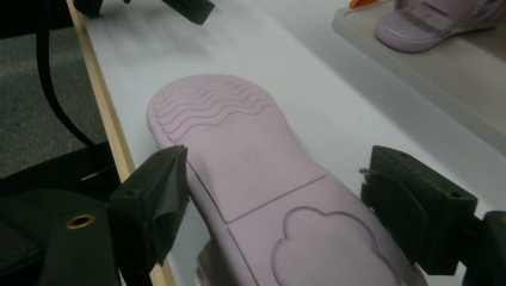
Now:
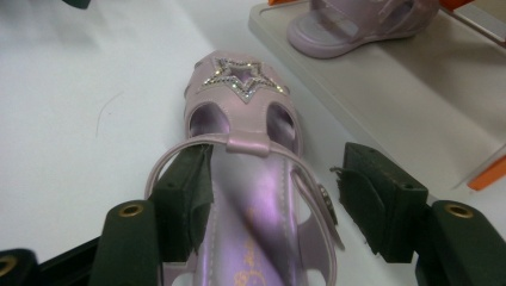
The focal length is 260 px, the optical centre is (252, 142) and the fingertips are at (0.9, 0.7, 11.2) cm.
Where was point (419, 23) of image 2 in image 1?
[502, 13]
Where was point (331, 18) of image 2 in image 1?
[416, 15]
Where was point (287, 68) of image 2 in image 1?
[378, 63]
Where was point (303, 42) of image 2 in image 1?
[396, 38]
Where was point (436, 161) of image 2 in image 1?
out of view
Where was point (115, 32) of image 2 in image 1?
[220, 42]
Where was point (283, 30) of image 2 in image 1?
[370, 29]
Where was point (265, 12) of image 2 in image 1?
[348, 15]
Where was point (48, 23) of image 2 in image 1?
[165, 37]
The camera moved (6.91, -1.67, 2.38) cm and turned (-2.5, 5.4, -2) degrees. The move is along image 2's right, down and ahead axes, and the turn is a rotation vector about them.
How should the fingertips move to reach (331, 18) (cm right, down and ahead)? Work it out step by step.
In image 1: (416, 15)
Lens distortion: small
With the camera's turn undone = (416, 15) rotated by (2.5, -5.4, 2) degrees = (391, 13)
Disparity in x = 391 - 331 = 60 px
Pixels from centre = 391 - 252 = 139 px
Depth = (focal length × move right - pixels from centre × move ahead) / disparity = (260 × 6.91 - 139 × 2.38) / 60 = (1796.6 - 330.82) / 60 = 1465.78 / 60 = 24.4 cm
Right of the camera = (x - centre x) × depth / focal length = (331 - 252) × 24.4 / 260 = 7.4 cm
Down from the camera = (y - centre y) × depth / focal length = (18 - 142) × 24.4 / 260 = -11.6 cm
Offset = (right, down, depth) - fingertips = (7.4, -11.6, 24.4) - (0.9, 0.7, 11.2) = (6.5, -12.3, 13.2) cm
Between the fingers? no
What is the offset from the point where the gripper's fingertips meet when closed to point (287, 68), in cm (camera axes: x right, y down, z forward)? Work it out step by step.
In image 1: (378, 63)
Lens distortion: small
With the camera's turn undone = (378, 63) rotated by (2.5, -5.4, 2) degrees = (353, 58)
Disparity in x = 353 - 287 = 66 px
Pixels from centre = 353 - 252 = 101 px
Depth = (focal length × move right - pixels from centre × move ahead) / disparity = (260 × 6.91 - 101 × 2.38) / 66 = (1796.6 - 240.38) / 66 = 1556.22 / 66 = 23.6 cm
Right of the camera = (x - centre x) × depth / focal length = (287 - 252) × 23.6 / 260 = 3.2 cm
Down from the camera = (y - centre y) × depth / focal length = (68 - 142) × 23.6 / 260 = -6.7 cm
Offset = (right, down, depth) - fingertips = (3.2, -6.7, 23.6) - (0.9, 0.7, 11.2) = (2.3, -7.4, 12.4) cm
Between the fingers? no
